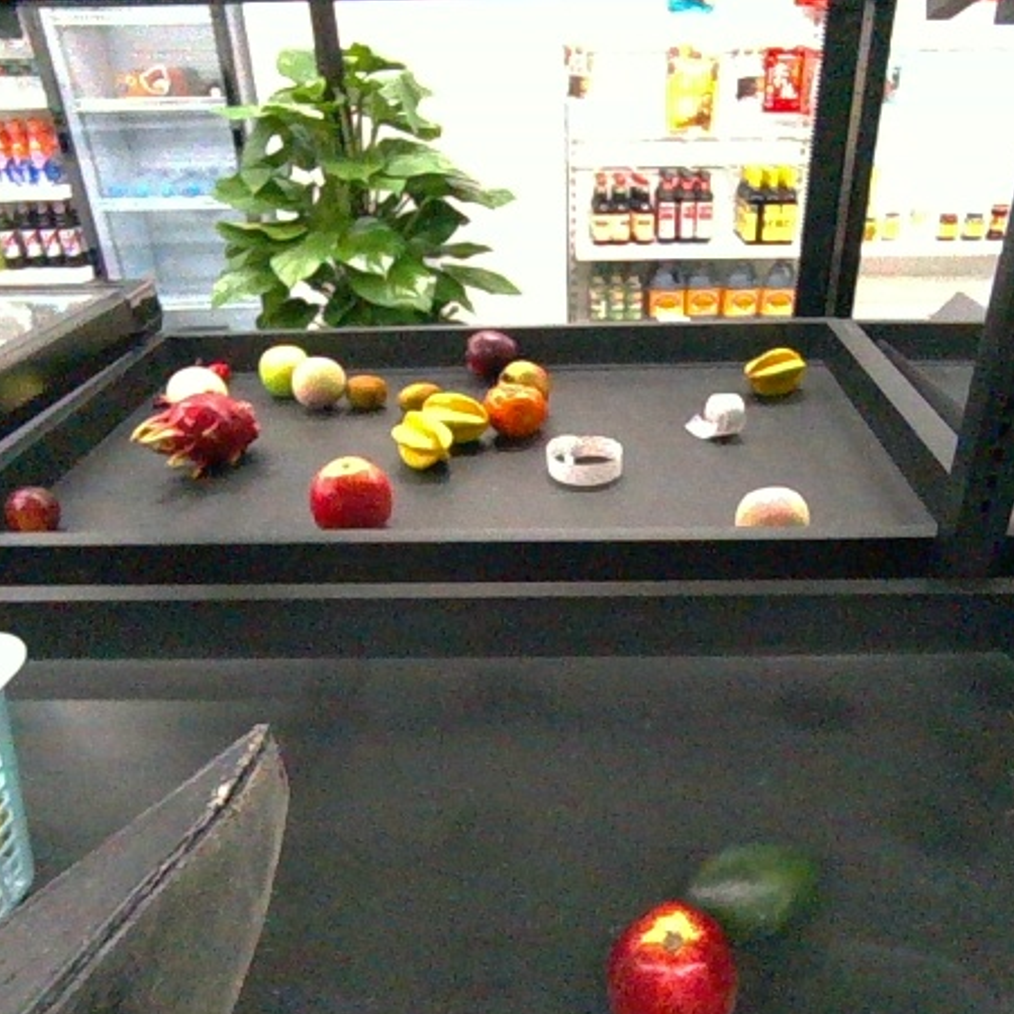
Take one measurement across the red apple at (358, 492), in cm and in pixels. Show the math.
Physical span: about 9.2 cm
Edges: (311, 492), (392, 492)
Apparent span = 392 - 311 = 81 px
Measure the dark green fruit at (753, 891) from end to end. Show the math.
Physical span: about 8.6 cm
Edges: (689, 891), (817, 891)
Apparent span = 817 - 689 = 128 px
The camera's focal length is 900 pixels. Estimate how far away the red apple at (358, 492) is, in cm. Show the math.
Depth = focal length * physical span / apparent span = 900 * 9.2 / 81 = 102.2 cm
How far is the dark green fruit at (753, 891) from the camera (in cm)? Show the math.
Depth = focal length * physical span / apparent span = 900 * 8.6 / 128 = 60.5 cm
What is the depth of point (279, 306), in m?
2.263
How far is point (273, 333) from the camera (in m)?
1.538
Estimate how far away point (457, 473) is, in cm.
119.0
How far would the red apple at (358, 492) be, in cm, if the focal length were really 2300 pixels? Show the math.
Depth = focal length * physical span / apparent span = 2300 * 9.2 / 81 = 261.2 cm
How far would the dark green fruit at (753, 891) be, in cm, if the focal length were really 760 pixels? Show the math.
Depth = focal length * physical span / apparent span = 760 * 8.6 / 128 = 51.1 cm
